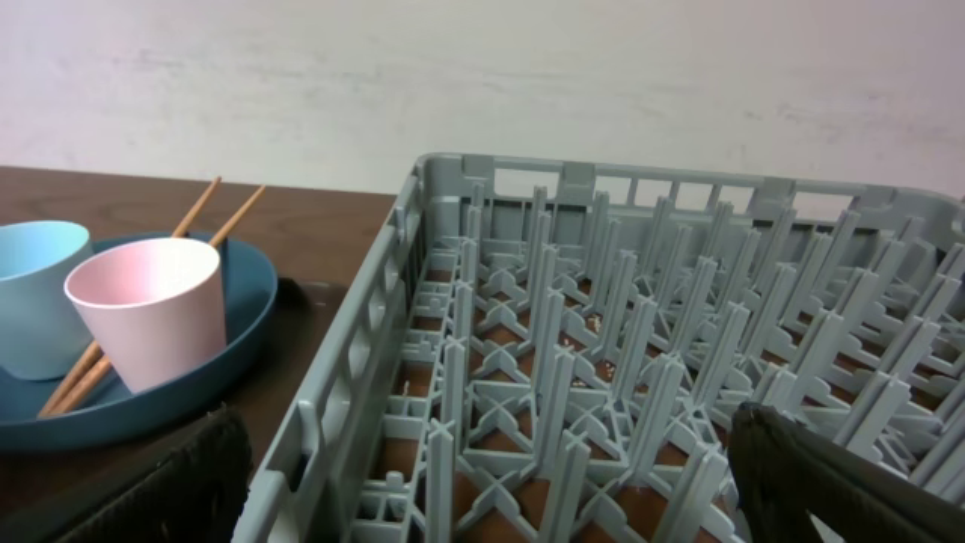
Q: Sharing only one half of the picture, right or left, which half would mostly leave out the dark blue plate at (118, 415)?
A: Right
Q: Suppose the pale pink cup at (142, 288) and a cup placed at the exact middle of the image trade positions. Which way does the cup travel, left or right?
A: Left
